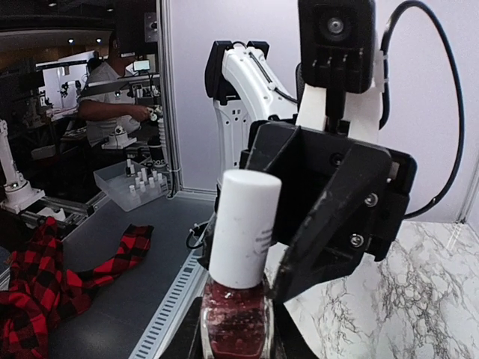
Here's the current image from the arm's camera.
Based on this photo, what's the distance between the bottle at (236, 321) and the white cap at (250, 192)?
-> 0.04 metres.
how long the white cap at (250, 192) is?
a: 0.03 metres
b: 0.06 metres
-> a
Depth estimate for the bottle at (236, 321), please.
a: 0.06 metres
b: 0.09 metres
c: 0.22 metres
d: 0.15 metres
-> a
